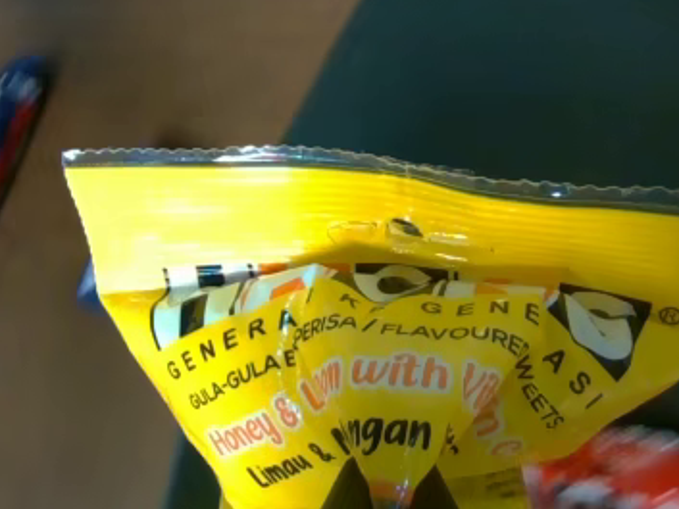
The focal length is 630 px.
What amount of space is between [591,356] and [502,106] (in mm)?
152

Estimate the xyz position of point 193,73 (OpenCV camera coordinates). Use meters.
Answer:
(-0.073, -0.091, 0.322)

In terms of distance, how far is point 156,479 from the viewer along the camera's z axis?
0.946 ft

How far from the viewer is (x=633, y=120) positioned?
224 millimetres

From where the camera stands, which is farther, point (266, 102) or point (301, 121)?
point (266, 102)

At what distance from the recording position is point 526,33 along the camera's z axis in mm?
253

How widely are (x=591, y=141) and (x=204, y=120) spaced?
0.603 ft

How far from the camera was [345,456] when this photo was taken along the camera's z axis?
9.4 cm

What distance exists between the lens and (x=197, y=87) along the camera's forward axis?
0.320 m

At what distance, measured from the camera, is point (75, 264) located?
326 mm

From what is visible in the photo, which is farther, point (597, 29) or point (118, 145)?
point (118, 145)

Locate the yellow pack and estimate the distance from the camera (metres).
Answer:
(414,348), 0.094 metres

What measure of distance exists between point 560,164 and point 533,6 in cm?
8.1

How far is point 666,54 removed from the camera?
233mm

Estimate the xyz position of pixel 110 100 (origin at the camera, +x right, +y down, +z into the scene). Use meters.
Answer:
(-0.119, -0.080, 0.337)

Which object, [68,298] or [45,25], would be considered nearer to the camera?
[68,298]

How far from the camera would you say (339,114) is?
24.2 centimetres

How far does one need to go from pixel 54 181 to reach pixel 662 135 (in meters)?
0.293
